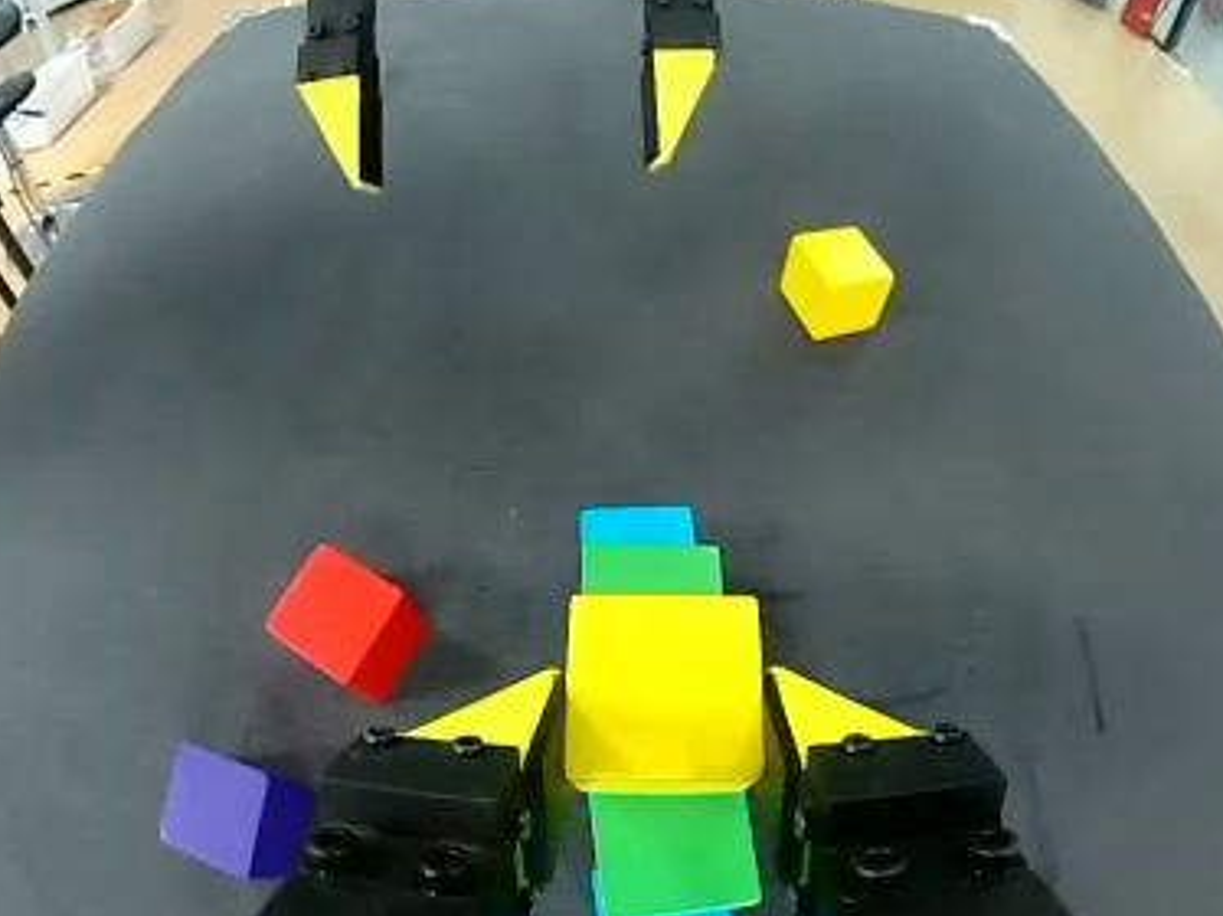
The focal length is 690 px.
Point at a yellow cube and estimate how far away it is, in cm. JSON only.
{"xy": [838, 279], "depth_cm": 24.5}
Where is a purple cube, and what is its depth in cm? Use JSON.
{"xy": [243, 819], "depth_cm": 12.4}
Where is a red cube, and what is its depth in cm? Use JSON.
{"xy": [344, 616], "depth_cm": 15.9}
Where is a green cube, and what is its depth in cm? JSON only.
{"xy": [671, 852], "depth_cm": 11.3}
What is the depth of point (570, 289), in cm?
26.9
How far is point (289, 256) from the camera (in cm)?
26.9
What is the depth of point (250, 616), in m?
0.18
